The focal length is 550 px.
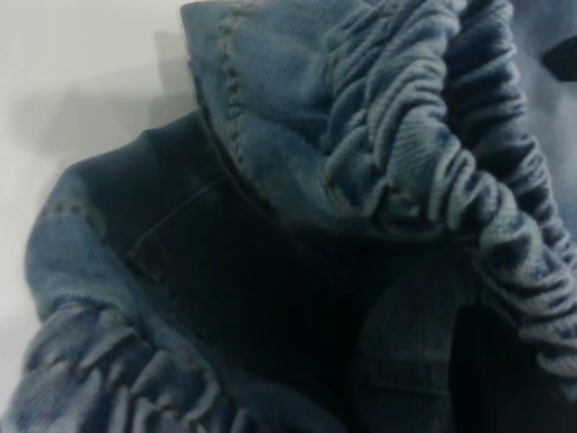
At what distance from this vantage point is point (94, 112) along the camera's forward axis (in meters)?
0.26

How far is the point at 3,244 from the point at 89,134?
0.06 meters

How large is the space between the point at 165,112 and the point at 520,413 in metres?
0.23

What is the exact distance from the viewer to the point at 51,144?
0.26 meters

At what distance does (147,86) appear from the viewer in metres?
0.27

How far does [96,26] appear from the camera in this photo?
0.861ft

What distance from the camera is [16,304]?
10.09 inches

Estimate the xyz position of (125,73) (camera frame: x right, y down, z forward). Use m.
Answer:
(-0.081, -0.072, 0.267)

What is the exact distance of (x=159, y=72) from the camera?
0.27 m

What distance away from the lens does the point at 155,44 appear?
0.27 m

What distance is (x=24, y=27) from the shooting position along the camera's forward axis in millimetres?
253

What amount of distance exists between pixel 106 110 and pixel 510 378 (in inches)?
8.91

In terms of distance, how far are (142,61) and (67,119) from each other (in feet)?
0.15

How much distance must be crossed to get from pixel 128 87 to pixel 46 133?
0.04 metres

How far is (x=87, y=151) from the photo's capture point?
263 millimetres

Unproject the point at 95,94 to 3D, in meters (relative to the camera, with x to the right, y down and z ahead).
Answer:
(-0.094, -0.061, 0.263)

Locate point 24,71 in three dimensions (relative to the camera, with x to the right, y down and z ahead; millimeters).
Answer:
(-122, -69, 253)
